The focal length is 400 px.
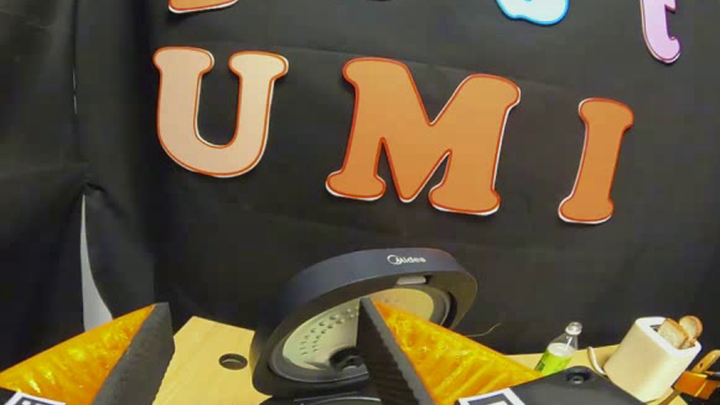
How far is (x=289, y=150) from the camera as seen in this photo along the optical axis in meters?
0.79

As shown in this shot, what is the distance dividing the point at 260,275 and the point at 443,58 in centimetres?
66.9

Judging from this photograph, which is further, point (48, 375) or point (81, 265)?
point (81, 265)

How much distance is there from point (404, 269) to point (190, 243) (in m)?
0.73

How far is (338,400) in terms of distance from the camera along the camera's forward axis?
17.11 inches

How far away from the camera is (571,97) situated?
752mm

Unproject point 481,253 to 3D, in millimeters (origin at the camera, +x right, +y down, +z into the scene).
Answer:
(268, 131, 836)

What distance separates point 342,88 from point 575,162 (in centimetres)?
54.7

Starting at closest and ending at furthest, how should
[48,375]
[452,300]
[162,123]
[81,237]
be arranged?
[48,375] < [452,300] < [162,123] < [81,237]

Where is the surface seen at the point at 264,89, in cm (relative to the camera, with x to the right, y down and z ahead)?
(-19.1, -26.1, 75.7)

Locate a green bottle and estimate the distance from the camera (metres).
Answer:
(558, 351), 0.627 metres

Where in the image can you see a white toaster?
(651, 357)

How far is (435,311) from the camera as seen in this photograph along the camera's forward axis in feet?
1.37

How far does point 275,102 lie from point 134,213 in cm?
52.4

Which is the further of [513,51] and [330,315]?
[513,51]

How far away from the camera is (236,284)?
91.3 cm

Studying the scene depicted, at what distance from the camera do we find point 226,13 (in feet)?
2.36

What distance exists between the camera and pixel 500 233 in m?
0.82

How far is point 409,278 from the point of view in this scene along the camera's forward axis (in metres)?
0.34
